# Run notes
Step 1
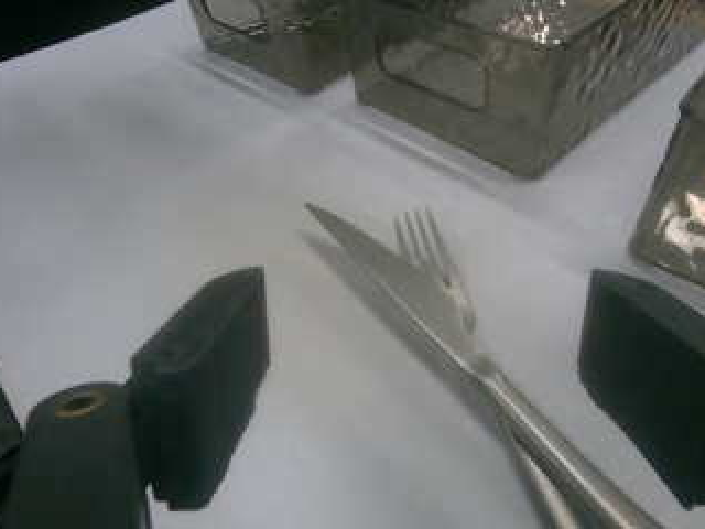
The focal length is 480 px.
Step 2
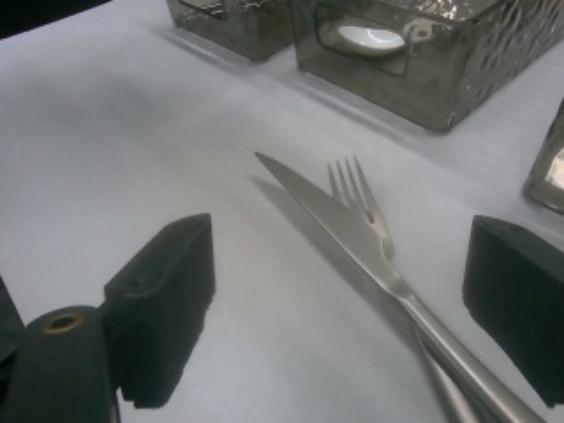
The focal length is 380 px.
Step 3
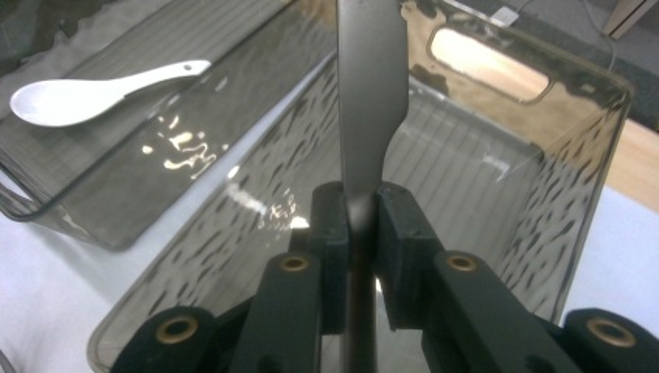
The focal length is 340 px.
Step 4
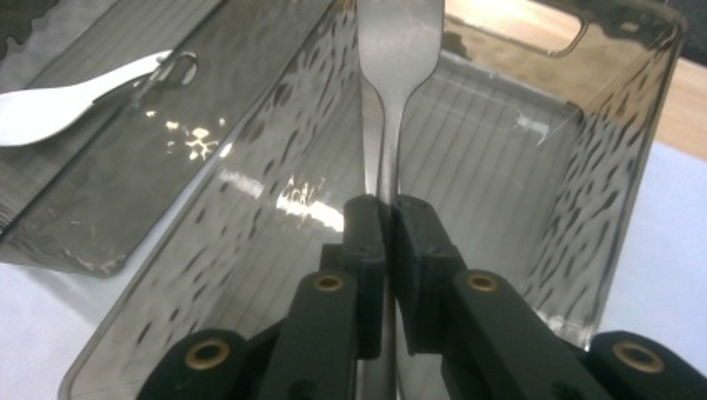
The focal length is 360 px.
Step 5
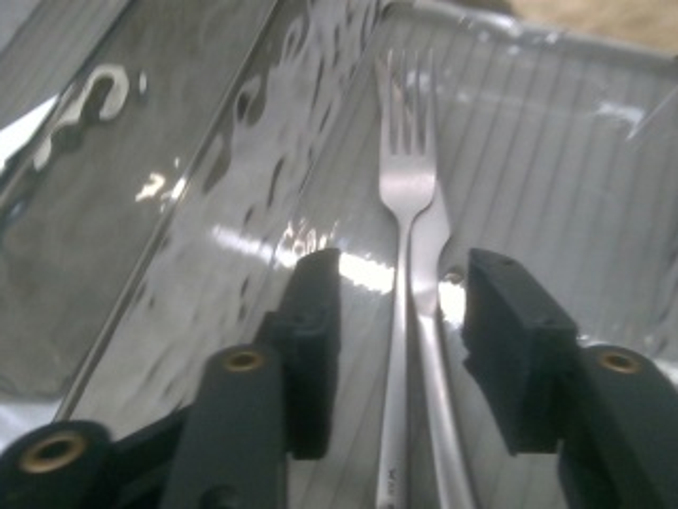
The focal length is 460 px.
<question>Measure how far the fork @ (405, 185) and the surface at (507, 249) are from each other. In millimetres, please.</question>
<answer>Roughly 51 mm</answer>
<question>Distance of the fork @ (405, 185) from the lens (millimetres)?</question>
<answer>Roughly 200 mm</answer>
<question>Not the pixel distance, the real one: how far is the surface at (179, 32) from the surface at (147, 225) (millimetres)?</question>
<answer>Roughly 78 mm</answer>
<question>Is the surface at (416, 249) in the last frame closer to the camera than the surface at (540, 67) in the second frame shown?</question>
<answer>Yes</answer>
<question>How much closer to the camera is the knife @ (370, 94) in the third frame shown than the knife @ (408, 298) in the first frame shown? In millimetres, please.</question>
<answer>116 mm</answer>
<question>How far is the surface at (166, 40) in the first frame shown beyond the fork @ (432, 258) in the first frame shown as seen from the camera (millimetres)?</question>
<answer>Roughly 217 mm</answer>
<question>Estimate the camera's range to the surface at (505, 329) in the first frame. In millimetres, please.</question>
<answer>Roughly 204 mm</answer>
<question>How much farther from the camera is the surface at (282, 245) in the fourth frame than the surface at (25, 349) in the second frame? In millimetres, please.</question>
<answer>153 mm</answer>
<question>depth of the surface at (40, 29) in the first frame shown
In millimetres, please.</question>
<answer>Roughly 572 mm</answer>
